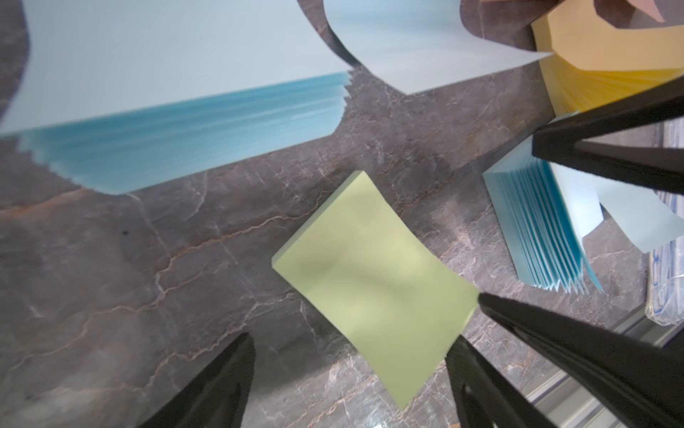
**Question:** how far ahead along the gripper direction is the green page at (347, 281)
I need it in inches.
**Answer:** Around 0.5 inches

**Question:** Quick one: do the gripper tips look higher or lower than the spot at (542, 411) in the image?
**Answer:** Higher

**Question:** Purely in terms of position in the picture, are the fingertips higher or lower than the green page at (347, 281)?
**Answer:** Lower

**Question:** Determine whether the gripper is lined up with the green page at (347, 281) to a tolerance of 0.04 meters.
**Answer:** Yes

